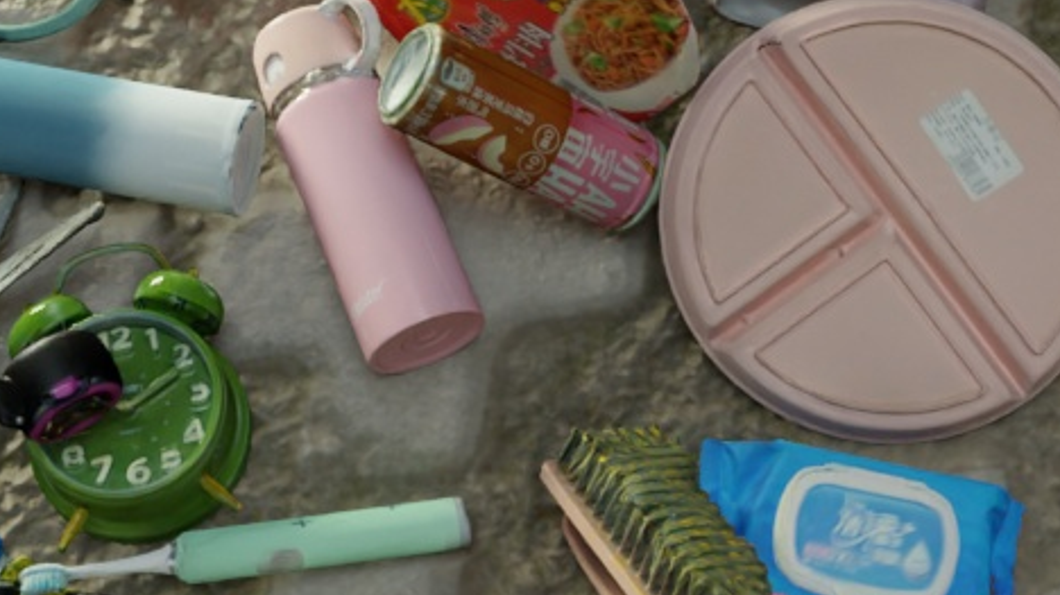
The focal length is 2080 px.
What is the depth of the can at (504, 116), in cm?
106.9
